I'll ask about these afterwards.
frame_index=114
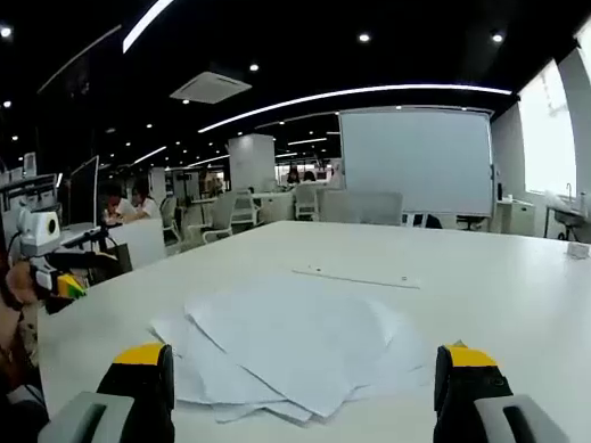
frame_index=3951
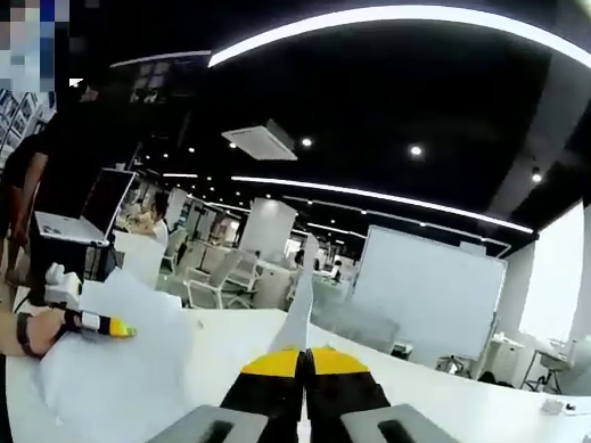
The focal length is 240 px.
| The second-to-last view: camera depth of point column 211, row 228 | 102 inches |
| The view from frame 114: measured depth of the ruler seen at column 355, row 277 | 20 inches |
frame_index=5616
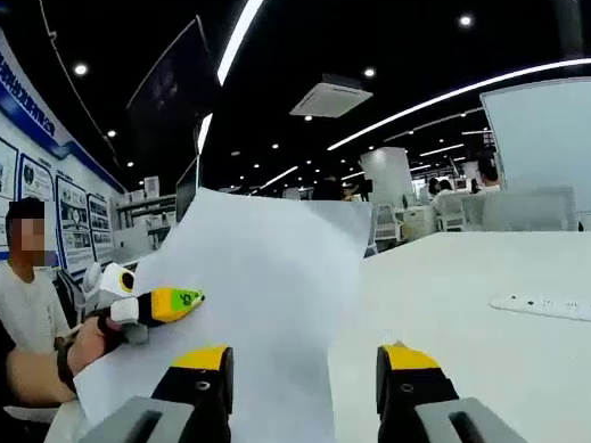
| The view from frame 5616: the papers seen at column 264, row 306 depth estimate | 7 inches |
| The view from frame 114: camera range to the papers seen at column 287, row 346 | 11 inches |
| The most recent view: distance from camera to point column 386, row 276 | 20 inches |
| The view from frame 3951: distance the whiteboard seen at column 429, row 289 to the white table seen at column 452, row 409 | 31 inches |
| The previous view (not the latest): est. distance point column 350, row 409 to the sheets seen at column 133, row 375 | 15 inches |
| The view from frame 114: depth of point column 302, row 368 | 9 inches |
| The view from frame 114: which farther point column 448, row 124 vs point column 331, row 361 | point column 448, row 124 |
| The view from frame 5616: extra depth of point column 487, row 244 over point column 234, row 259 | 13 inches |
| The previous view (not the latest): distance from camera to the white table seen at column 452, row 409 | 16 inches |
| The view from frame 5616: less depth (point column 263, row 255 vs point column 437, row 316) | point column 263, row 255 |
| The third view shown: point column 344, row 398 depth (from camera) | 7 inches |
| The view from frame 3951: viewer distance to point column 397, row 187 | 155 inches |
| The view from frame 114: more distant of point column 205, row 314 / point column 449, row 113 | point column 449, row 113 |
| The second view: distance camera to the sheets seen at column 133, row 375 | 10 inches |
